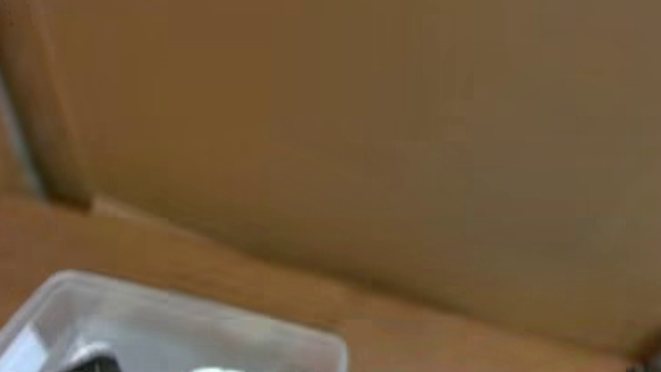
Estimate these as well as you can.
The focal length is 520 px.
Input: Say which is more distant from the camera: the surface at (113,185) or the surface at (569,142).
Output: I'd go with the surface at (113,185).
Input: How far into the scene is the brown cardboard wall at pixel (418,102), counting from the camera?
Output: Estimated at 51.6 centimetres.
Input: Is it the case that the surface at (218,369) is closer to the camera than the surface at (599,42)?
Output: nope
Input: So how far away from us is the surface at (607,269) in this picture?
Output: The depth is 58.1 centimetres.
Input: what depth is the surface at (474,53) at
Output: About 46.8 centimetres from the camera.
